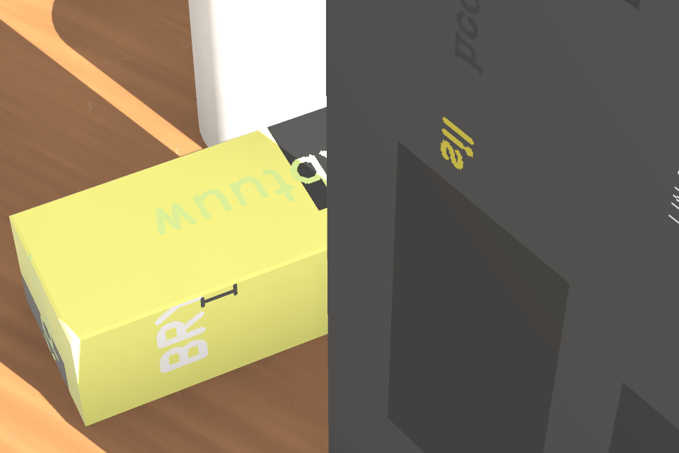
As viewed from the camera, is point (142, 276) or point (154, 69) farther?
point (154, 69)

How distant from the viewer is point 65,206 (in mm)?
495

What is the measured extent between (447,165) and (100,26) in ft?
0.900

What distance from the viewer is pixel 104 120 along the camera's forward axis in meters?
0.569

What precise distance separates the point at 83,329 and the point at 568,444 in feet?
0.500

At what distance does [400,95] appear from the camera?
347mm

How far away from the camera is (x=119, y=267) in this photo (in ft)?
1.580

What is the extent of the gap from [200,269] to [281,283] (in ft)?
0.074

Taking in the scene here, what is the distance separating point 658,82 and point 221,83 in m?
0.262

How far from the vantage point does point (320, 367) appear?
1.667ft

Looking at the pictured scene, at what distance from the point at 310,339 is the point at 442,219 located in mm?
160

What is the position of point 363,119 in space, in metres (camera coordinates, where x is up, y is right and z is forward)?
(0.021, 0.005, 0.364)

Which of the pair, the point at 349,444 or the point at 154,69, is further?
the point at 154,69

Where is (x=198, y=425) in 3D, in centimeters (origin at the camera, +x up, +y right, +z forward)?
(-5.4, -3.8, 49.6)

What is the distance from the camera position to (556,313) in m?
0.343

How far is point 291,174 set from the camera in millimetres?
503

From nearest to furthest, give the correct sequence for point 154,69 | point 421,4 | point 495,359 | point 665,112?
1. point 665,112
2. point 421,4
3. point 495,359
4. point 154,69

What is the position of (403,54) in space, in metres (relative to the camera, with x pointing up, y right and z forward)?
(0.032, 0.012, 0.338)

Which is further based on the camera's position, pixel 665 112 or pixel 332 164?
pixel 332 164

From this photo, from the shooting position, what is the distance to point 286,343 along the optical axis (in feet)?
1.670

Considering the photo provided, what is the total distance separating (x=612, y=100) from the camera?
0.294m

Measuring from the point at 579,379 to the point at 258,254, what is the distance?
153 millimetres

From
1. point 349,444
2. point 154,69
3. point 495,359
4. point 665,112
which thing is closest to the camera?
point 665,112
